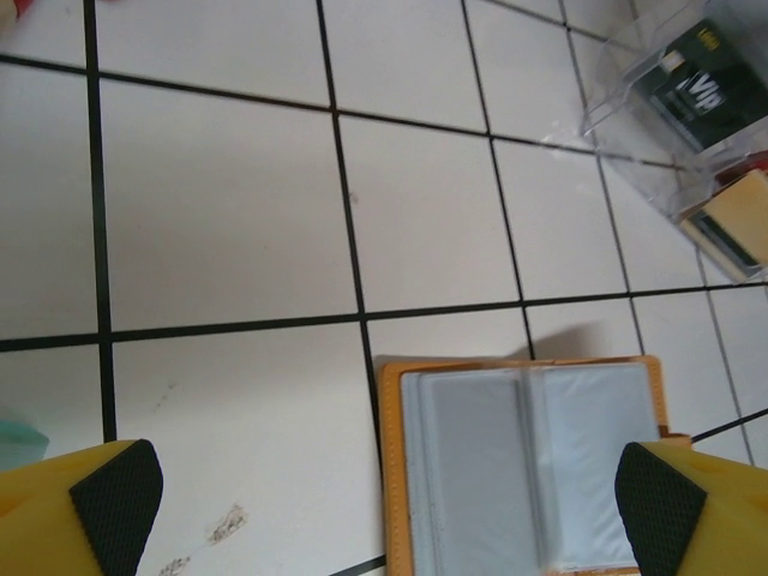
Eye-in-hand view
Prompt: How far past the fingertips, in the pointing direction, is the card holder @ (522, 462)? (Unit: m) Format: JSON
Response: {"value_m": 0.096}

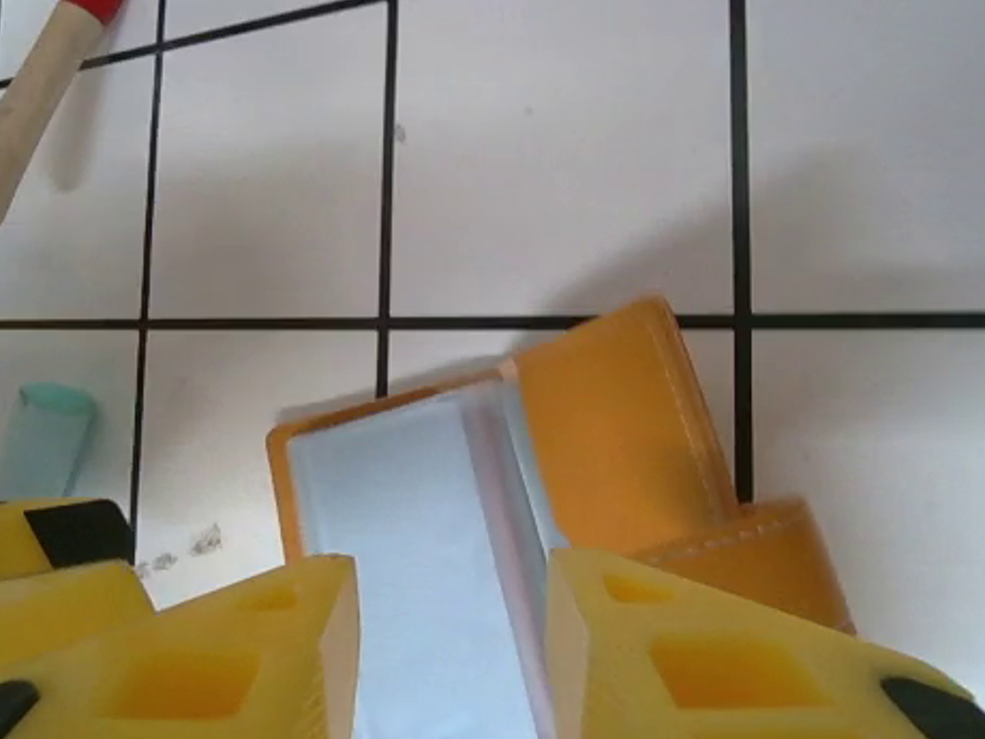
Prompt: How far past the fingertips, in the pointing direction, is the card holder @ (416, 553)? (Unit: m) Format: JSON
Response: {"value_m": 0.099}

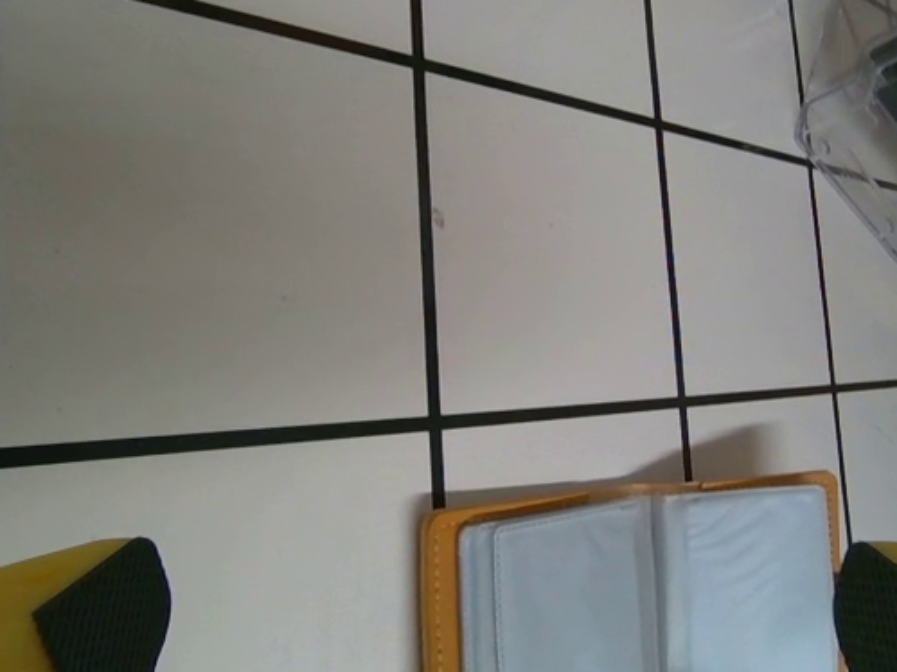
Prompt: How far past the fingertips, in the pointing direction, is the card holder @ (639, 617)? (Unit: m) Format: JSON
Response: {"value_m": 0.078}

